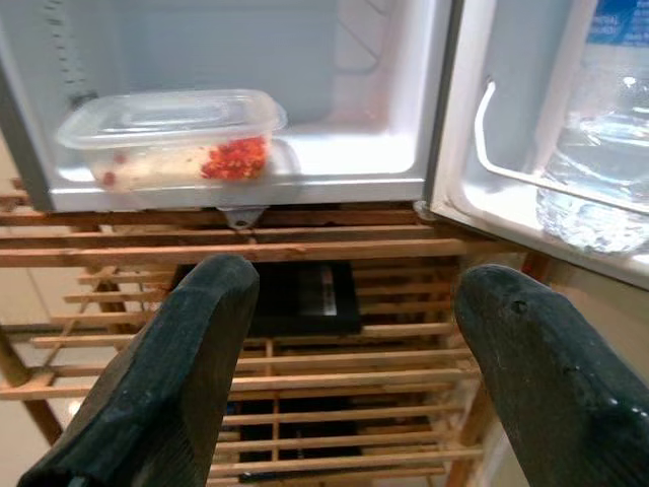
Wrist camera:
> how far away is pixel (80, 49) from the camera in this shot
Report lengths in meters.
I'd estimate 0.446 meters.
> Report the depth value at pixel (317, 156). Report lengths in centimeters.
Roughly 43.0 centimeters.
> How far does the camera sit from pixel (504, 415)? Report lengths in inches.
Close to 3.3 inches.
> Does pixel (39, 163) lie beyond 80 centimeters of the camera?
No
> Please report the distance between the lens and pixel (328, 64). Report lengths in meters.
Close to 0.548 meters.
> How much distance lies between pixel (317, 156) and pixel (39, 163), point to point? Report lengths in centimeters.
It comes to 27.7 centimeters.
